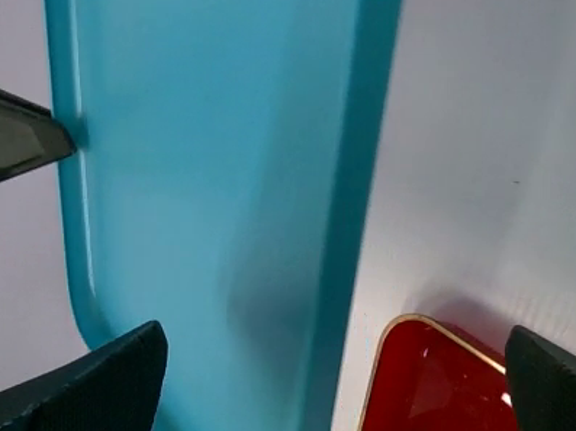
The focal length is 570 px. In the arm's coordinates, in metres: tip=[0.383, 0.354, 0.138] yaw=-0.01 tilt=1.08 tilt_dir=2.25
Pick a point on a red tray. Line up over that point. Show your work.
Red tray: pixel (437, 395)
Going straight down, the gripper lands at: (333, 336)
Gap right in the picture ≈ -0.066 m (measured in the arm's xy plane; from this camera angle, the point appears right of the landing spot)
Gap up in the picture ≈ -0.063 m
Picture right, in the arm's axes = (cos(yaw), sin(yaw)) = (cos(-0.01), sin(-0.01)) = (1.000, -0.010)
Picture up, in the arm's axes = (-sin(yaw), cos(yaw)) = (0.010, 1.000)
Move = gap right × picture right + gap up × picture up = -0.066 × (1.000, -0.010) + (-0.063) × (0.010, 1.000) = (-0.067, -0.062) m
New position = tip + move = (0.383, 0.354) + (-0.067, -0.062) = (0.316, 0.292) m
Distance to move = √((-0.067)² + (-0.062)²) = 0.091 m
Lined up to begin with (within 0.02 m)? 0.091 ≥ 0.02, so no
